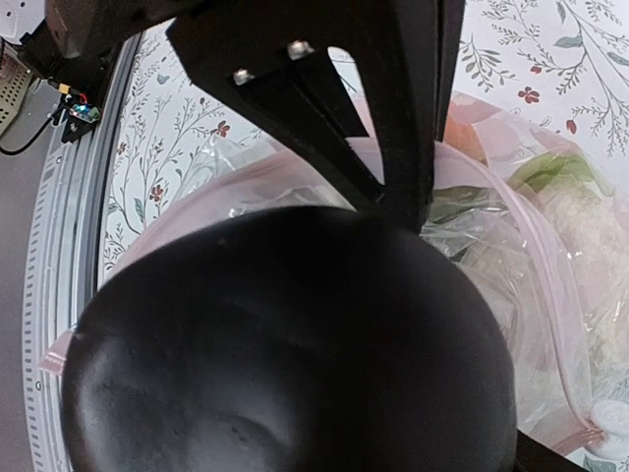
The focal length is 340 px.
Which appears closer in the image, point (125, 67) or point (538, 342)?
point (538, 342)

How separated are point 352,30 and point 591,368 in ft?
0.700

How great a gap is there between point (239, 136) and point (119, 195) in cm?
13.6

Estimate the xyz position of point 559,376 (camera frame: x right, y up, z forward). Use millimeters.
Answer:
(137, -79, 142)

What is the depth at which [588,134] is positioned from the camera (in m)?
0.179

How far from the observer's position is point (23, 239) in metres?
0.327

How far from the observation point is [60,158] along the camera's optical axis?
0.344 meters

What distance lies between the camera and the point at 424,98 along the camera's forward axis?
0.202ft

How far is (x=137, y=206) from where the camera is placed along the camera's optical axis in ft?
0.889

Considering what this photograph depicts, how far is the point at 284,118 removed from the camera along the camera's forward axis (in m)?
0.086

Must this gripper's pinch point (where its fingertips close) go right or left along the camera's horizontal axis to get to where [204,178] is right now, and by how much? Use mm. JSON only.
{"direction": "left", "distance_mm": 90}

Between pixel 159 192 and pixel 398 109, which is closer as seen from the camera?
pixel 398 109

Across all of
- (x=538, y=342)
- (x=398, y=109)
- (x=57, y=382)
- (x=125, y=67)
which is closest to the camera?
(x=398, y=109)

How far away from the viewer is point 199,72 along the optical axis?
7.6 centimetres

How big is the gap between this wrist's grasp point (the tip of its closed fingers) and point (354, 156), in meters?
0.076

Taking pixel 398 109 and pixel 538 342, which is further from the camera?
pixel 538 342

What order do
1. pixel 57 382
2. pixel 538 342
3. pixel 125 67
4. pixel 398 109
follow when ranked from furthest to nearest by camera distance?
pixel 125 67, pixel 57 382, pixel 538 342, pixel 398 109

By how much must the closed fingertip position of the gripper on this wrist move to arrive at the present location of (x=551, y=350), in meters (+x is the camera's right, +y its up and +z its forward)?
(0.130, -0.012, 0.054)

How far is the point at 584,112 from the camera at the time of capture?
0.184 meters

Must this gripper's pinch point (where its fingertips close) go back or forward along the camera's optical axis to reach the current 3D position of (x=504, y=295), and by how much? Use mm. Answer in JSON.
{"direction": "forward", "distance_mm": 72}

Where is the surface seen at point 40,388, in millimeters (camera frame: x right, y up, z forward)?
(-296, -166, 249)

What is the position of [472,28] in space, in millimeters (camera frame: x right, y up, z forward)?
(135, 179, 231)

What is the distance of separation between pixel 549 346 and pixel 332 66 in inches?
6.98

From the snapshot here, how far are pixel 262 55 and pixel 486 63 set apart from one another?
9.18 inches

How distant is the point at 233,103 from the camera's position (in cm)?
8.2

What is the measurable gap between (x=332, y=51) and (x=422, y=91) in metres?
0.240

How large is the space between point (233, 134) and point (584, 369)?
0.300 metres
